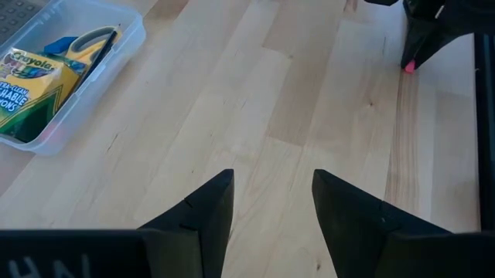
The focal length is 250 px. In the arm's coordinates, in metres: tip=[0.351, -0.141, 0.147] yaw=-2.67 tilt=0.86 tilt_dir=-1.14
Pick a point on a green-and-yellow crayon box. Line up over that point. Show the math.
Green-and-yellow crayon box: at (39, 79)
Spot straight below the gripper: (252, 238)
Offset right in the image: about -0.246 m
Offset up in the image: about 0.161 m
Image right, in the arm's axes = (cos(yaw), sin(yaw)) = (cos(-2.67), sin(-2.67)) = (-0.891, -0.454)
Image up, in the arm's axes = (-sin(yaw), cos(yaw)) = (0.454, -0.891)
Move = offset right * image right + offset up * image up = -0.246 * (-0.891, -0.454) + 0.161 * (0.454, -0.891) = (0.292, -0.032) m
Goal = tip + move = (0.351, -0.141) + (0.292, -0.032) = (0.643, -0.173) m
Length of the move = sqrt(0.292^2 + (-0.032)^2) = 0.294 m
Lined up before moving (within 0.02 m)? 0.294 >= 0.02, so no
